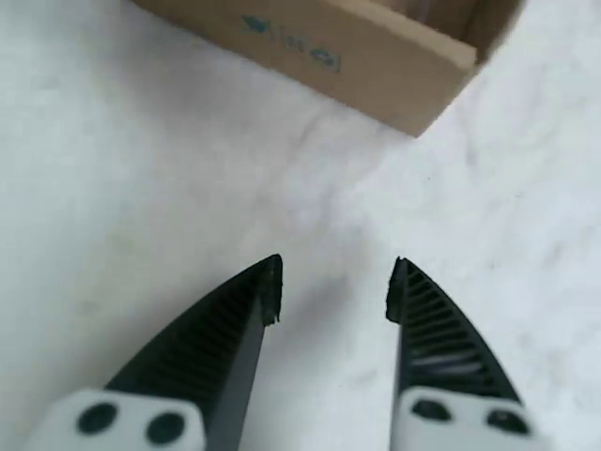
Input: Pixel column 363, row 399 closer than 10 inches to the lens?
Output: Yes.
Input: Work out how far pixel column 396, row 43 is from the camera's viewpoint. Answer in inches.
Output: 4.2 inches from the camera.
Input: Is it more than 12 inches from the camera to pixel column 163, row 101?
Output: No.
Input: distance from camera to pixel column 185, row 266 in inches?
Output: Approximately 6.2 inches.
